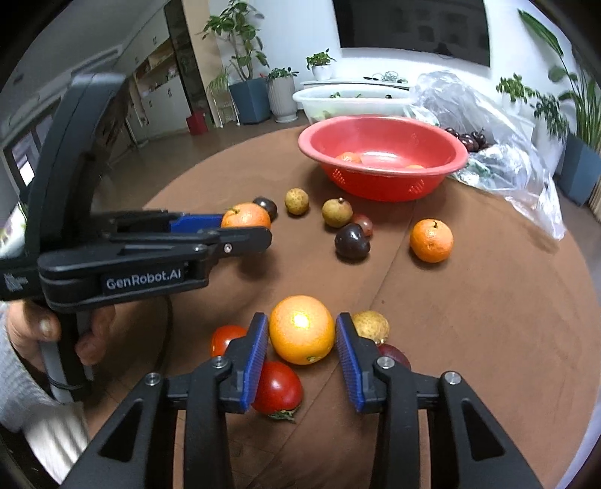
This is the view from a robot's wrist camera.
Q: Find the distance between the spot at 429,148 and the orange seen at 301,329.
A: roughly 28.1 centimetres
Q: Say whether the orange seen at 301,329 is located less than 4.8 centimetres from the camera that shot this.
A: no
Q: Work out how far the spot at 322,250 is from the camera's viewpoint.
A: roughly 19.6 centimetres
